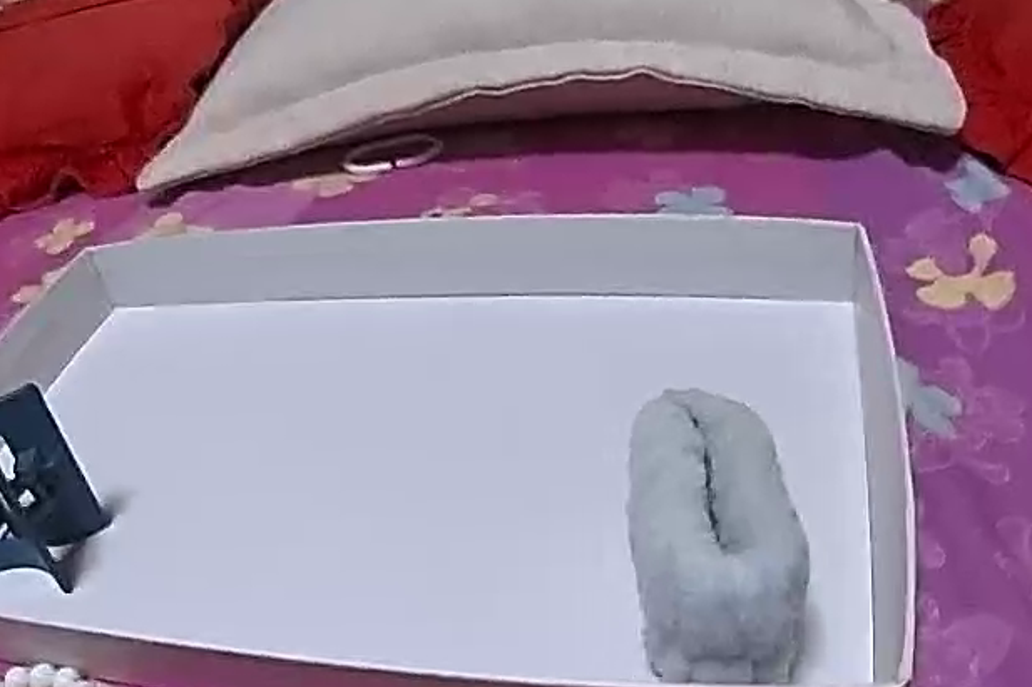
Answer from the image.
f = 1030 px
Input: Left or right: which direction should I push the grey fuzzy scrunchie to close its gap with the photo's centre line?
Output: Left.
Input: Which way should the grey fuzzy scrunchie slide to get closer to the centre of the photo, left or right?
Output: Left.
